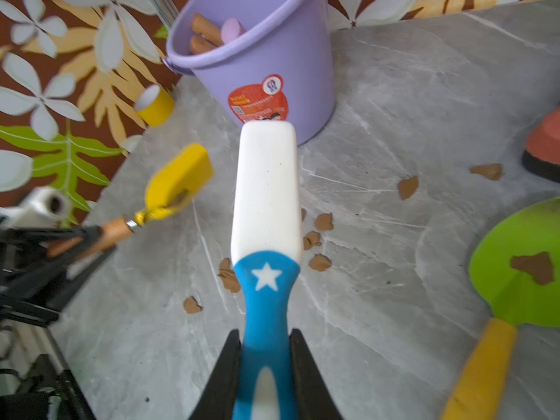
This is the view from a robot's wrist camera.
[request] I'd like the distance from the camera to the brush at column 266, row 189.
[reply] approximately 12.2 centimetres
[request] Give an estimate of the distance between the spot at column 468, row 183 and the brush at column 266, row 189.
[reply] approximately 25.2 centimetres
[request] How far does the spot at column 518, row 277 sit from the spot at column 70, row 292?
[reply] approximately 41.7 centimetres
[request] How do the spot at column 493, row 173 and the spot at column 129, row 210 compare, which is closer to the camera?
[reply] the spot at column 493, row 173
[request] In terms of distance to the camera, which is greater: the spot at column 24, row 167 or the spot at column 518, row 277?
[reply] the spot at column 24, row 167
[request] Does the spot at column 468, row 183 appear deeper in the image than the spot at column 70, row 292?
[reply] yes
